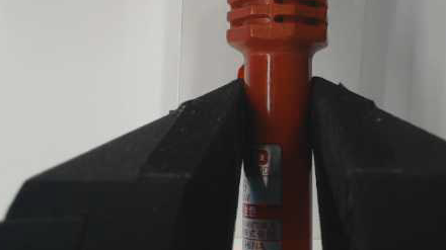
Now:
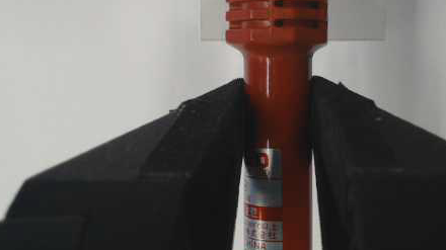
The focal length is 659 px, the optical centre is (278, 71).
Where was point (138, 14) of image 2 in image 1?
hidden
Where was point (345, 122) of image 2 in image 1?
on the gripper
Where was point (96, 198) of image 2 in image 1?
on the gripper
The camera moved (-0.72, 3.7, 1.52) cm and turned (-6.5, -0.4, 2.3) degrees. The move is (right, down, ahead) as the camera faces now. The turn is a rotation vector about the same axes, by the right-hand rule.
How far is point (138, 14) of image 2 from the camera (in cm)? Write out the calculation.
Match in image 1: hidden, so can't triangulate
Depth ≈ 20.7 cm
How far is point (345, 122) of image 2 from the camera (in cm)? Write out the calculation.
Match in image 1: it moves with the camera, so can't triangulate
Depth ≈ 11.2 cm
